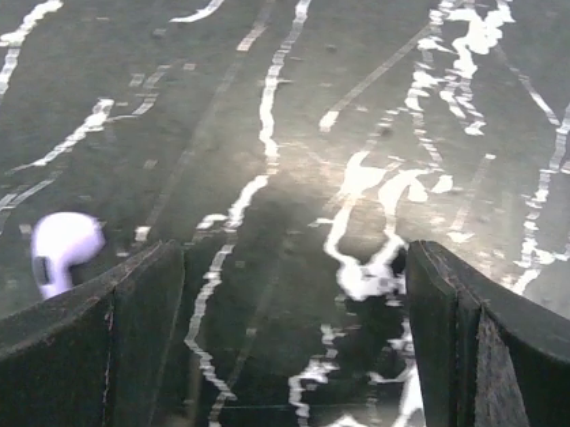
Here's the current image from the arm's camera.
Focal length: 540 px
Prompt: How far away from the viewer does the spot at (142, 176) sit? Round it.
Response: 6 inches

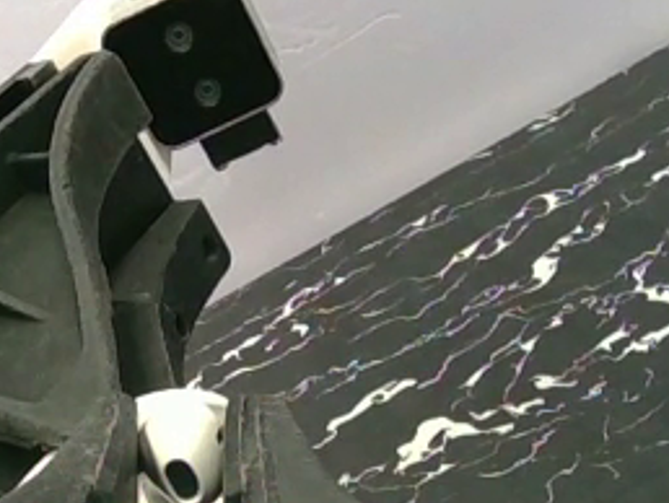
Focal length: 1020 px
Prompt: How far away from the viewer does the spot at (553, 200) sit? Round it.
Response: 25 inches

